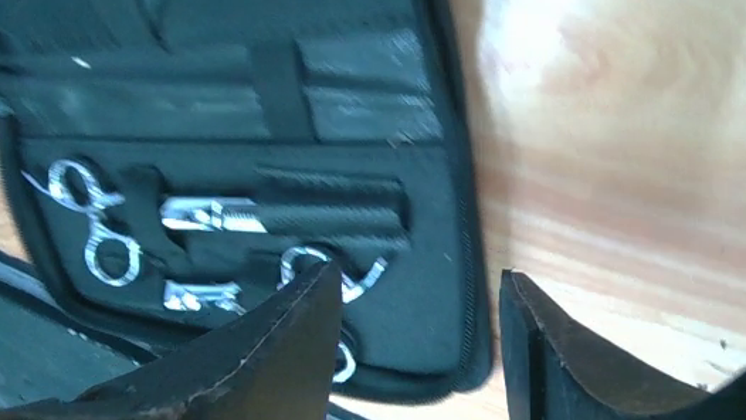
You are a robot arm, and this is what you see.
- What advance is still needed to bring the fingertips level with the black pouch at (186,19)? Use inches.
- 3.1in in the pointing direction.
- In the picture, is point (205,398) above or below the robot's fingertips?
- Point (205,398) appears below the robot's fingertips in the picture.
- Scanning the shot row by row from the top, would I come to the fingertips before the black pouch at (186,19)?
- No.
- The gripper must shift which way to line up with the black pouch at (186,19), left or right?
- The answer is left.
